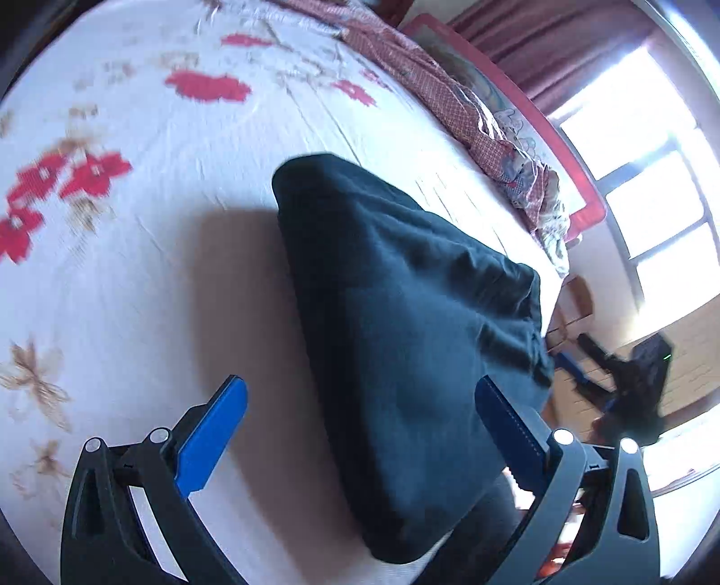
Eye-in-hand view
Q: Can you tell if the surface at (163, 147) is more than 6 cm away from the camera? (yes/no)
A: Yes.
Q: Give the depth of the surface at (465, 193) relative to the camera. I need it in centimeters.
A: 47.4
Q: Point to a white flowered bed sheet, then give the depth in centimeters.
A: (135, 225), 11.5 cm
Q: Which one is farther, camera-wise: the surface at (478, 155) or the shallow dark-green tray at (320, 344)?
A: Not found.
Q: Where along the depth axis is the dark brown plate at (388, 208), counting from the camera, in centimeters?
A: Dark brown plate not found.
